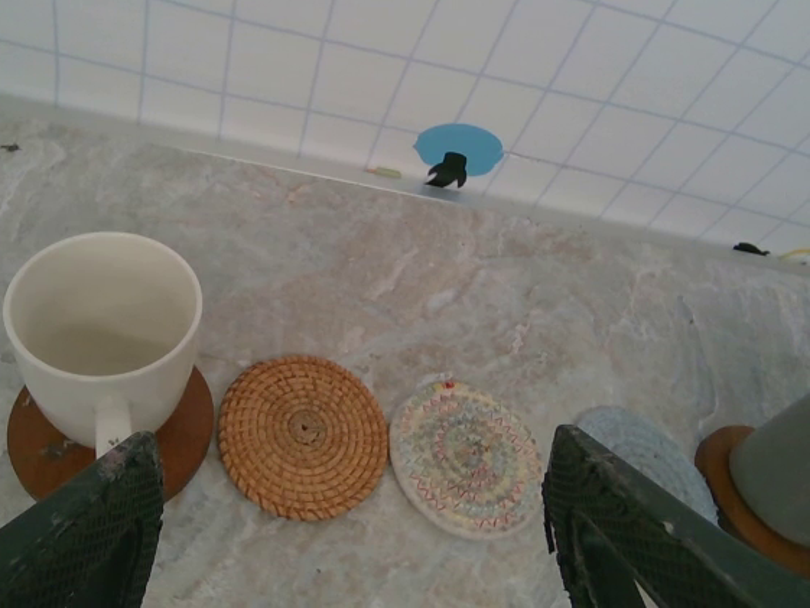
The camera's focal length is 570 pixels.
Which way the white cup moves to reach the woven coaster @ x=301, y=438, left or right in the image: right.
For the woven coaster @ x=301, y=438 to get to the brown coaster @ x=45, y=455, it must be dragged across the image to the left.
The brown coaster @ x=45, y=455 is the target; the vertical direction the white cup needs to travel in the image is down.
